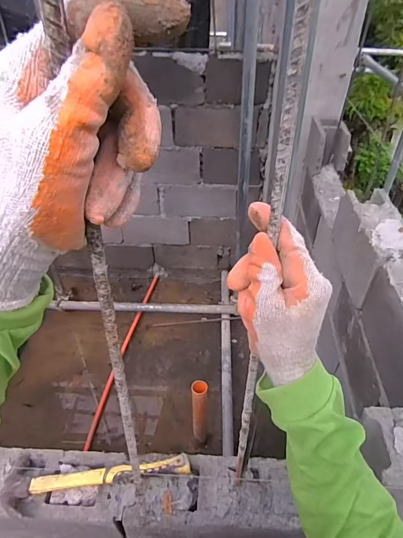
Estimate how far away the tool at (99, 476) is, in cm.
69.3
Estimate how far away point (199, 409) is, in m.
1.451
